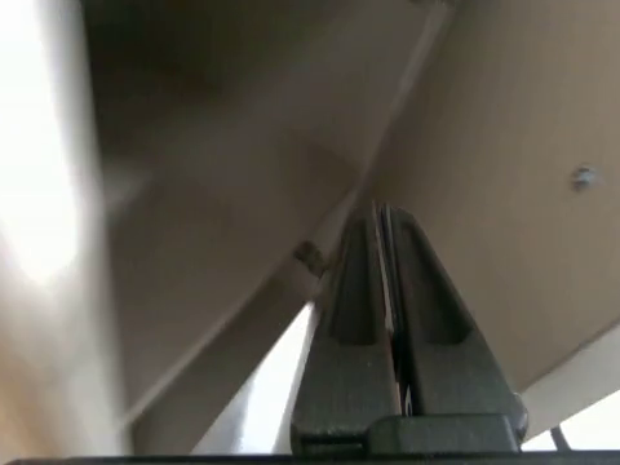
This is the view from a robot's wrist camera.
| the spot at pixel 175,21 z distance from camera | 23.0 in |
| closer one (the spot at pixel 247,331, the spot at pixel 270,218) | the spot at pixel 270,218 |
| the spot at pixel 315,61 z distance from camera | 19.9 in |
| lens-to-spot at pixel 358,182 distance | 21.2 in |
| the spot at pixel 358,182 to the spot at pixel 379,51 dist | 6.2 in |
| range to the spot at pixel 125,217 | 16.2 in |
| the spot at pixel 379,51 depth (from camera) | 18.0 in |
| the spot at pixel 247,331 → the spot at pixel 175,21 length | 17.9 in |
